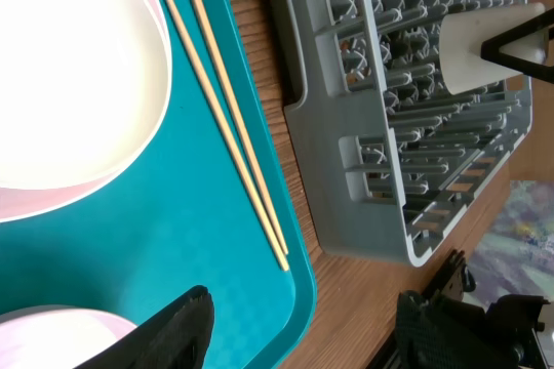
To drag the white bowl @ (75, 63) toward the middle of the image, which side of it do you hold, left or right?
A: left
B: right
=> B
Suppose the image were accidentally flipped left-to-right. On which side of centre would the teal tray @ (162, 235) then be, left or right?
A: right
B: left
=> A
